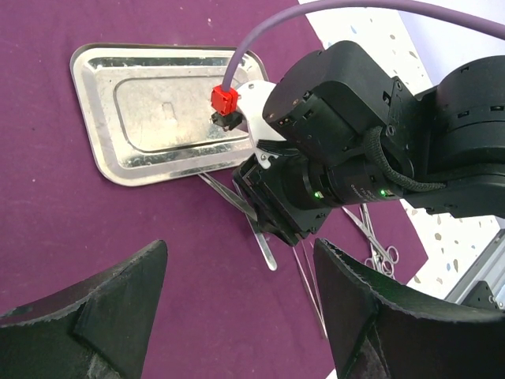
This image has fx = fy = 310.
Q: How far is the fingertip position from the small rectangular shiny steel tray located at (144, 95)?
(A) 27.9 cm (B) 51.6 cm (C) 15.0 cm (D) 95.5 cm
A: (A) 27.9 cm
Q: Estimate how far the scissors located at (383, 260) sits to the left or right of the gripper tips.
(A) 20.4 cm to the left (B) 20.4 cm to the right
A: (B) 20.4 cm to the right
Q: Given the gripper's current pointing direction, how far ahead of the fingertips is the scissors located at (383, 260)?
(A) 15.6 cm (B) 7.4 cm
A: (A) 15.6 cm
